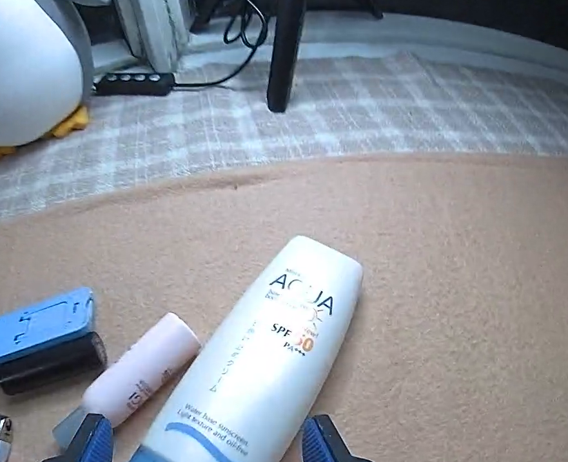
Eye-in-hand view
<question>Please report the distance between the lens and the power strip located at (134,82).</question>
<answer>Approximately 0.296 m.</answer>
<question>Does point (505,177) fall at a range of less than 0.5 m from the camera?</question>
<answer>Yes.</answer>
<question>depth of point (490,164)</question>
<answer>0.255 m or so.</answer>
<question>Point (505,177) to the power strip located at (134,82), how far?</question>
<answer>My estimate is 0.286 m.</answer>
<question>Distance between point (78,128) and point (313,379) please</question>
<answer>~0.255 m</answer>
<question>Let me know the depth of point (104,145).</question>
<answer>Depth: 0.258 m.</answer>
